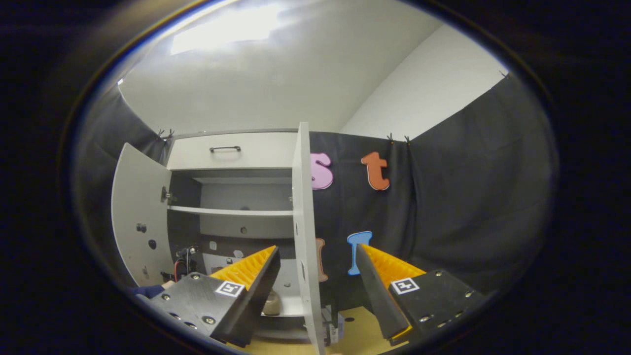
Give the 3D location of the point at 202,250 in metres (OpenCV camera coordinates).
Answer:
(-0.577, 0.400, 0.574)

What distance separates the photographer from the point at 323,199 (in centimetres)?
83.8

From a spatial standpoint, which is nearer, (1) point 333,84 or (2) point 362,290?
(2) point 362,290

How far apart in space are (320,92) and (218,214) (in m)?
2.586

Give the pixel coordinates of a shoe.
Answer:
(270, 303)

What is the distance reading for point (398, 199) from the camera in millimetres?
866

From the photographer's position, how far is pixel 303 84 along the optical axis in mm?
2038

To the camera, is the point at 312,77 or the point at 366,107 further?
the point at 366,107

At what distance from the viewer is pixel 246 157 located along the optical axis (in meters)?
0.490

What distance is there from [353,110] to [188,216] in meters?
3.124

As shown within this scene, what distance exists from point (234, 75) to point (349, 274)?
277.8 cm

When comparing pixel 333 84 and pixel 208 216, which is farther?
pixel 333 84

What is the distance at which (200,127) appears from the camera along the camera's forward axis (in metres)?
2.453

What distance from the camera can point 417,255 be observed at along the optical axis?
726 millimetres

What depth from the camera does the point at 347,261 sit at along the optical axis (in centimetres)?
73.4

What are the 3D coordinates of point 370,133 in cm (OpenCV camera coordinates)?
(80.0, -78.5, 216.5)

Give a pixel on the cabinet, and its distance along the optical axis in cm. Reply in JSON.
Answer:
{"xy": [231, 153], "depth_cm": 48.7}

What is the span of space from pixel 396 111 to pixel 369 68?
971 millimetres

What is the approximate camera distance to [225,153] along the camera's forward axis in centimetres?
48.3
